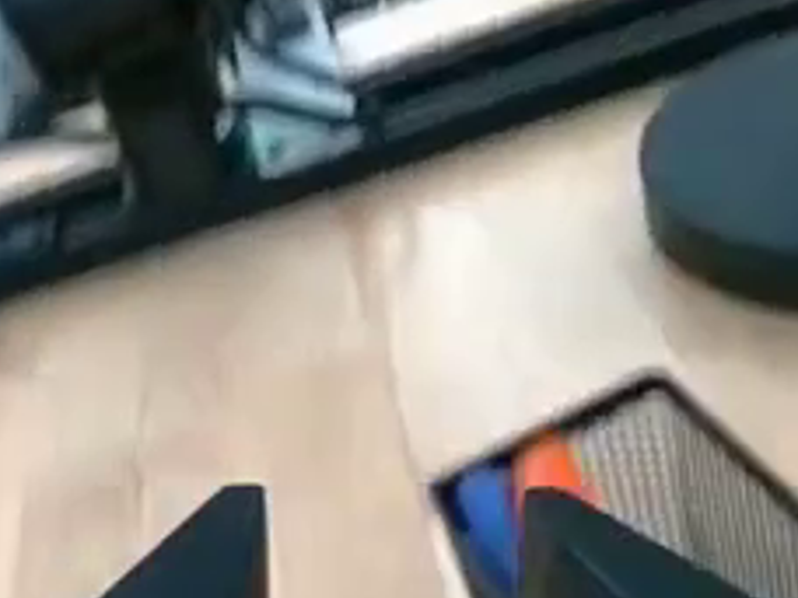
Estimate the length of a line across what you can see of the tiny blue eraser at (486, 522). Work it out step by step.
Physical size ≈ 2.1 cm
Edges: (482, 466), (492, 581)
Size in the image = √((492 - 482)² + (581 - 466)²) = 115 px
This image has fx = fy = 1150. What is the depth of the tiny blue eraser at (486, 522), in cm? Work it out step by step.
Distance from the camera = focal length · physical size / size in the image = 1150 · 2.1 / 115 = 21.0 cm
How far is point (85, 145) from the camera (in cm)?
62.9
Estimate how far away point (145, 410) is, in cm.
43.7
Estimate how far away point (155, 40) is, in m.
0.469
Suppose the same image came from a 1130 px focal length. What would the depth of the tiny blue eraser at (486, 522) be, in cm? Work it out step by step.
Distance from the camera = focal length · physical size / size in the image = 1130 · 2.1 / 115 = 20.6 cm
